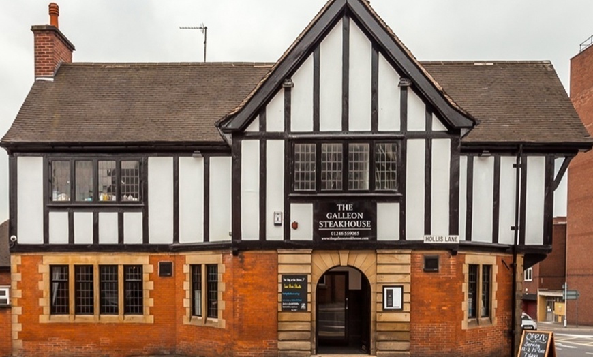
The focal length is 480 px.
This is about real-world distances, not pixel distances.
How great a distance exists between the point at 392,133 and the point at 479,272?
15.6 ft

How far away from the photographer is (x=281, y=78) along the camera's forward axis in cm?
1259

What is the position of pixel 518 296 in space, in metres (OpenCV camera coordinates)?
(6.46, 3.43, 13.97)

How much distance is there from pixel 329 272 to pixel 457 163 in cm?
488

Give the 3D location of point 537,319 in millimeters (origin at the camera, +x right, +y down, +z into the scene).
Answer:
(20634, 12054, 41062)

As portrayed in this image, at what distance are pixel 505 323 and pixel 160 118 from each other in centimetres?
1211

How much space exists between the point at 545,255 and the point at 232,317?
9412 millimetres

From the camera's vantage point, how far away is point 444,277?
41.5ft

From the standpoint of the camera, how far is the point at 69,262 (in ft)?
46.5

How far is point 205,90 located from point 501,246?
1063cm

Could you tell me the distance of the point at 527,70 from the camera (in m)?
17.0

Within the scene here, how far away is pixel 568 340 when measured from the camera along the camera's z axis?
73.7ft

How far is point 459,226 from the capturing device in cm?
1360

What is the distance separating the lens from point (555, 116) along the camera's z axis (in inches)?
589

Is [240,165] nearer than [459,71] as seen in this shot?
Yes

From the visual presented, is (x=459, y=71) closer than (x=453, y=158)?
No

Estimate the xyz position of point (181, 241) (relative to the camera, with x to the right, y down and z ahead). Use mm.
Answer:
(-3408, 1871, 14227)

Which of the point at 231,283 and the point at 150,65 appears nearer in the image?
the point at 231,283

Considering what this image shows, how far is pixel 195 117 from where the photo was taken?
15.2 meters

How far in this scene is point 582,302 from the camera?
3547cm

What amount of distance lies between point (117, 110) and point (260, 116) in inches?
217
